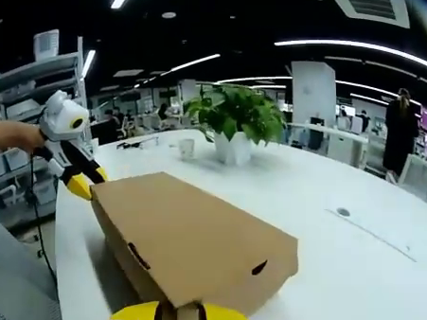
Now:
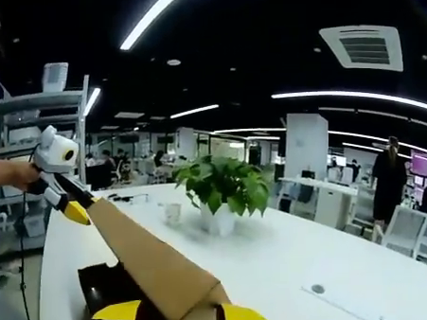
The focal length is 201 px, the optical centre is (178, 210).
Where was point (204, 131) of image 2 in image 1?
[206, 82]
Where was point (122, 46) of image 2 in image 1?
[113, 5]
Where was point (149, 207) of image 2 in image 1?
[160, 150]
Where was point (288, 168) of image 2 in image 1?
[296, 115]
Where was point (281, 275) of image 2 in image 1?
[304, 198]
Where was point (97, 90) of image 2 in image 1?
[92, 52]
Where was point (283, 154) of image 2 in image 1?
[290, 102]
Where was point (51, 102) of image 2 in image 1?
[46, 69]
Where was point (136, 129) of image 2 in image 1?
[137, 86]
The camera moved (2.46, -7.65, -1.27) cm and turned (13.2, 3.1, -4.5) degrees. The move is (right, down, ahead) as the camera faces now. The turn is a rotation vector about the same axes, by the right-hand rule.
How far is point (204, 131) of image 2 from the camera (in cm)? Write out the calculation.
In image 1: (206, 82)
Lens distortion: too large to triangulate
Depth by eye: about 602.6 cm
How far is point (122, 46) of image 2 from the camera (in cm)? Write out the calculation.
In image 1: (113, 5)
Lens distortion: too large to triangulate
Depth by eye: about 183.7 cm
